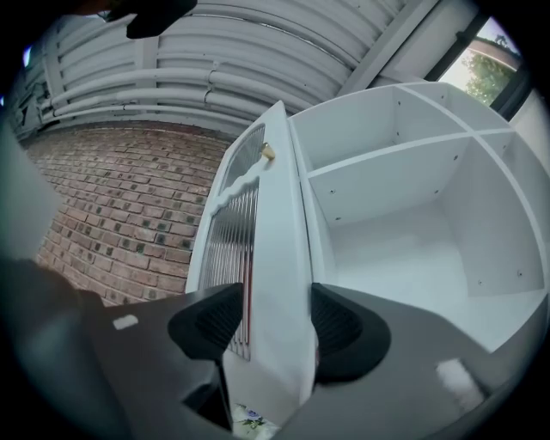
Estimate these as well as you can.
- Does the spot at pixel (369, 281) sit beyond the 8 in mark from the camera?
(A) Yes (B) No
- A
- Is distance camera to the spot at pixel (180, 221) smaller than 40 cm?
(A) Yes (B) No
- B
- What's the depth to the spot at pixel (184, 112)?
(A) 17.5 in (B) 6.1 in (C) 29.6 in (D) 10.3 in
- C
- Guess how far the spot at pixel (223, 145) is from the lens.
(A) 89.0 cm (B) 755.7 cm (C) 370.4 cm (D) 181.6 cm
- A
